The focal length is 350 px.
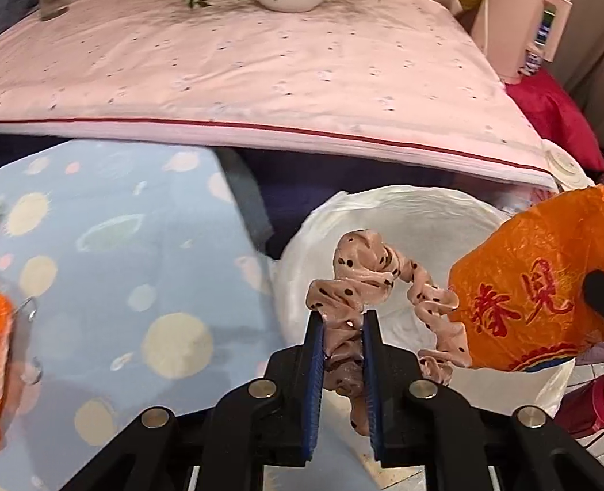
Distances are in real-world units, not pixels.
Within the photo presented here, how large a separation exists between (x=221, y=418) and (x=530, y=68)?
3.113 ft

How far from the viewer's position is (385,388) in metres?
0.078

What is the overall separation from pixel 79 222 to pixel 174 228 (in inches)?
4.21

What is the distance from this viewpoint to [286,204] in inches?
24.69

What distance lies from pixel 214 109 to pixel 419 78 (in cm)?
29.3

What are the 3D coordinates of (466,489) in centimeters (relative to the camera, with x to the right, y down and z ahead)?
(2.6, 4.2, 4.5)

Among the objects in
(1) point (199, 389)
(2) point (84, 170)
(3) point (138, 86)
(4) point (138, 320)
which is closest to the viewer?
(1) point (199, 389)

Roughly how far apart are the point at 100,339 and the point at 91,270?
0.066 meters

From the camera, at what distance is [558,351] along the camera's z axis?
0.149 metres

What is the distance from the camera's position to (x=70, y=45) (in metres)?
0.504

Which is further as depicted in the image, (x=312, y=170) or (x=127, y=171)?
(x=312, y=170)

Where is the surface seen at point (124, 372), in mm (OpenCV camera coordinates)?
(-129, 91, 221)

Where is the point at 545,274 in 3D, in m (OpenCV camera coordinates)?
(0.128, 0.017, 0.155)

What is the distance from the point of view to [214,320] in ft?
0.824

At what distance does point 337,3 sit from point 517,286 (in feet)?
2.445

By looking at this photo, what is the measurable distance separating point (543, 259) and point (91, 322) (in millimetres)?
313

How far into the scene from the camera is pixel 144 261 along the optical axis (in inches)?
10.95

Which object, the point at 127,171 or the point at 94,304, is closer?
the point at 94,304

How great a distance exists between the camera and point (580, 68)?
72.9 cm

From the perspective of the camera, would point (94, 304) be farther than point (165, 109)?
No

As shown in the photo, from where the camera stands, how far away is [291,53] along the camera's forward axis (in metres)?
0.461

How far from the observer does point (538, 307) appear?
6.19 inches

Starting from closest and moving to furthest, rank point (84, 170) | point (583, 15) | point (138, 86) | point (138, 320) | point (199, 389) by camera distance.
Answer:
point (199, 389) → point (138, 320) → point (84, 170) → point (138, 86) → point (583, 15)
